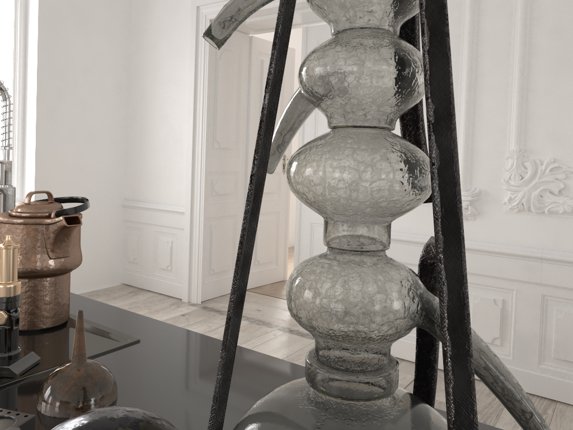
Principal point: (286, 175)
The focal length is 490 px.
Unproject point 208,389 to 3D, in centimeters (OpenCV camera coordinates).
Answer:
(-12, 34, 78)

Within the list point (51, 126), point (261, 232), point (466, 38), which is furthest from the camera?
point (261, 232)

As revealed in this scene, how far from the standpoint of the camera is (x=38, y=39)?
159 inches

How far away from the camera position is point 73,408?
68 centimetres

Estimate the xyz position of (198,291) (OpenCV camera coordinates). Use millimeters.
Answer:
(-754, 992, 4230)

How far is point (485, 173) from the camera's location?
9.50 ft

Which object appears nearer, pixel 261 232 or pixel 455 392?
pixel 455 392

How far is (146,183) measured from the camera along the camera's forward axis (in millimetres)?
4622

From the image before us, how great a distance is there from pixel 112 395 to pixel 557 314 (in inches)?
104

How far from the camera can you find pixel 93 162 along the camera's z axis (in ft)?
14.8

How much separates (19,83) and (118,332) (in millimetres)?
3753

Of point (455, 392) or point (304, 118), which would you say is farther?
point (304, 118)

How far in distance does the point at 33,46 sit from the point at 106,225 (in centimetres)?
168

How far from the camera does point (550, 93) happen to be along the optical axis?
270 centimetres

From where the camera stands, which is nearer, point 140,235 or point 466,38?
point 466,38

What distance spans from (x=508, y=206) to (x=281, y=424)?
2.77 m

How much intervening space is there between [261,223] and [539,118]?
109 inches

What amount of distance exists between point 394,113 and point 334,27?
75mm

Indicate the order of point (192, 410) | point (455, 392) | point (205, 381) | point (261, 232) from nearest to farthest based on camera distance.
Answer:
1. point (455, 392)
2. point (192, 410)
3. point (205, 381)
4. point (261, 232)

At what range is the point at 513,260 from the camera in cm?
279

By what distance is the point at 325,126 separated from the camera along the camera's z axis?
415 centimetres

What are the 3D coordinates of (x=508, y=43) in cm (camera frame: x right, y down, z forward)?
(127, -75, 282)

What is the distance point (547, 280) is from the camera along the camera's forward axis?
2.69m
